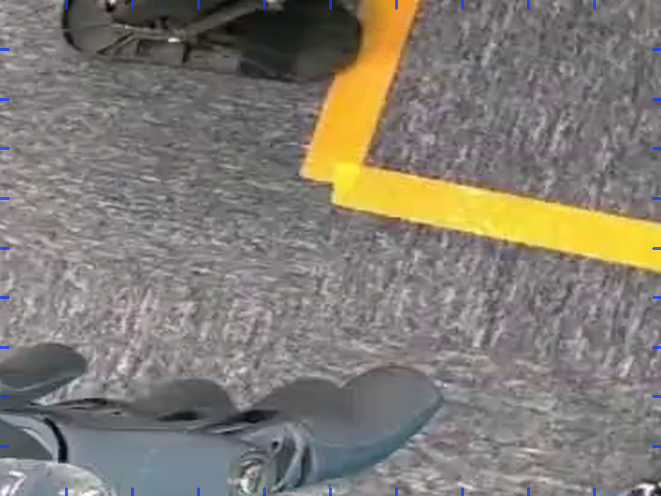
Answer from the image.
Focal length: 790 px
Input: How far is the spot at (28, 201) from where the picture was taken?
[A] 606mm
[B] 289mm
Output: A
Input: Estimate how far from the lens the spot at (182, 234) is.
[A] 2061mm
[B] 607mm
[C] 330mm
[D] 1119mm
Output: B
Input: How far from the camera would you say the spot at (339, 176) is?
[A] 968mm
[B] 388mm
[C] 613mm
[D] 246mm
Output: C
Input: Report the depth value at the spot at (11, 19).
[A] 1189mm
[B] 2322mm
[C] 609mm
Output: C
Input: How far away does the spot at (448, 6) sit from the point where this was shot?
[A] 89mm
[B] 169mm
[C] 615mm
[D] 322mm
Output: C
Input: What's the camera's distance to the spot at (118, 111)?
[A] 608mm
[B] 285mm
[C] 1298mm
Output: A
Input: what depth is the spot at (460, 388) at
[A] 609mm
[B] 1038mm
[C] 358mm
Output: A
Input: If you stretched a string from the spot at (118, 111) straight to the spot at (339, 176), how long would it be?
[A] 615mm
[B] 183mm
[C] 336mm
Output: B
